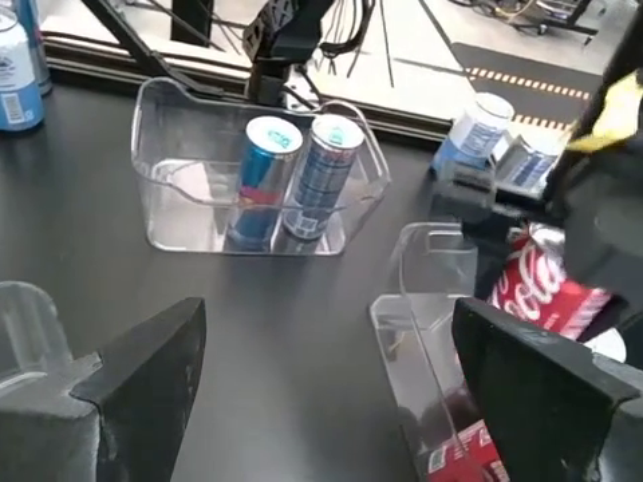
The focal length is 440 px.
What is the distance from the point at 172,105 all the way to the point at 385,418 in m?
0.396

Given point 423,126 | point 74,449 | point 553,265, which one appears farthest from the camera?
point 423,126

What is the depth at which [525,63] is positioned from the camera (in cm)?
357.8

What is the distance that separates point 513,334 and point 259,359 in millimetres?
335

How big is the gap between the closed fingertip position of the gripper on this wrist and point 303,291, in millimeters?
354

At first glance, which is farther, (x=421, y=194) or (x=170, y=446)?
(x=421, y=194)

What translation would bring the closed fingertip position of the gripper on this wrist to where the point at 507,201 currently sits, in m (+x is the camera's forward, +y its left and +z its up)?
(0.158, -0.108, 0.043)

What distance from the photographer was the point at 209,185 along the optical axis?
52.1 centimetres

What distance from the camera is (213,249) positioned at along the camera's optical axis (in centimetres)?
45.7

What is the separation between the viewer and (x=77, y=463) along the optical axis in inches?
2.04

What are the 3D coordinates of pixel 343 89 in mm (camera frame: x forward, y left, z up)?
(771, -37, 268)

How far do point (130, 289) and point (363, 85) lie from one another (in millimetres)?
584

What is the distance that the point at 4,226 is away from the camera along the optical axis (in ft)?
1.325

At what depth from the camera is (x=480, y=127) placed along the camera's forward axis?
1.953ft

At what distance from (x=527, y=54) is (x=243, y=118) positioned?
393.6cm

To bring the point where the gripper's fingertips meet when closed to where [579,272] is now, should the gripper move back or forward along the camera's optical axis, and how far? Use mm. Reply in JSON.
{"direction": "forward", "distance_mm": 109}

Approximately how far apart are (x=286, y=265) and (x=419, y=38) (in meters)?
3.372

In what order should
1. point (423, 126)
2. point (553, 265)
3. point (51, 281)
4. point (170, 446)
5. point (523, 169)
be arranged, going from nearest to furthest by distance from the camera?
1. point (170, 446)
2. point (553, 265)
3. point (51, 281)
4. point (523, 169)
5. point (423, 126)

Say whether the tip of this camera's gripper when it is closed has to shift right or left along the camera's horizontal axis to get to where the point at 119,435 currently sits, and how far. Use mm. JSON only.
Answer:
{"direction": "left", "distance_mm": 32}

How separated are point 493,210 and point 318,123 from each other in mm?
218

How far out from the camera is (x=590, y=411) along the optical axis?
6.7 cm

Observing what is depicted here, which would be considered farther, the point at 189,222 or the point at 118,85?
the point at 118,85

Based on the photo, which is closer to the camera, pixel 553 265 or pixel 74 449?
pixel 74 449

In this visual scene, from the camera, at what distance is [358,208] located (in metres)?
0.458

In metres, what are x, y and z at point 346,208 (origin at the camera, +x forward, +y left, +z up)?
(0.454, -0.024, 0.034)

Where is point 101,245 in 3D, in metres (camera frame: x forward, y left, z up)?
(0.423, 0.224, -0.005)

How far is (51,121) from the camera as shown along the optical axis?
51.7cm
